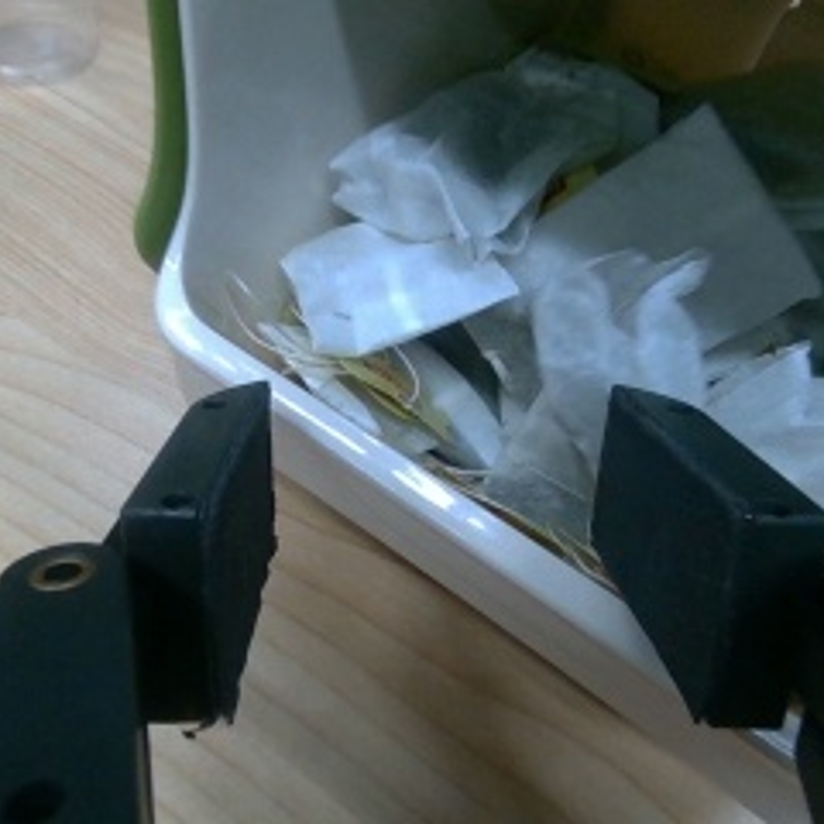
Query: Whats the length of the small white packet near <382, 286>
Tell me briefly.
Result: Approximately 32 mm.
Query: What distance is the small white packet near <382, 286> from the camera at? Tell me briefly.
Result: 138 mm from the camera.
